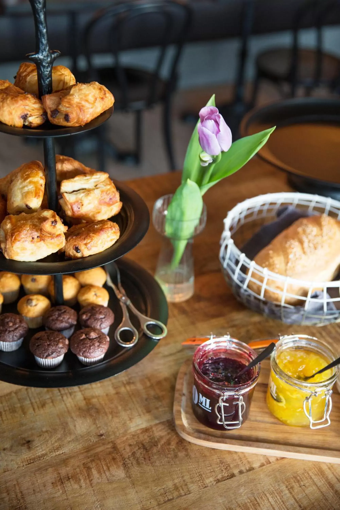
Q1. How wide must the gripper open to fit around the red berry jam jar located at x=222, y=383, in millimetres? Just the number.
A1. 69

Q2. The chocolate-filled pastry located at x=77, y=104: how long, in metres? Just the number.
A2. 0.069

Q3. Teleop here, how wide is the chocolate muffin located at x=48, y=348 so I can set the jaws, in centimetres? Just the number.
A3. 4.3

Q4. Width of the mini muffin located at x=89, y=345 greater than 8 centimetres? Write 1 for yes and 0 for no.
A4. 0

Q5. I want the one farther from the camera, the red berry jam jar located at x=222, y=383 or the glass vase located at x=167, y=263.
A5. glass vase

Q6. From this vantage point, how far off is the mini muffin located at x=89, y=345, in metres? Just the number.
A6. 0.894

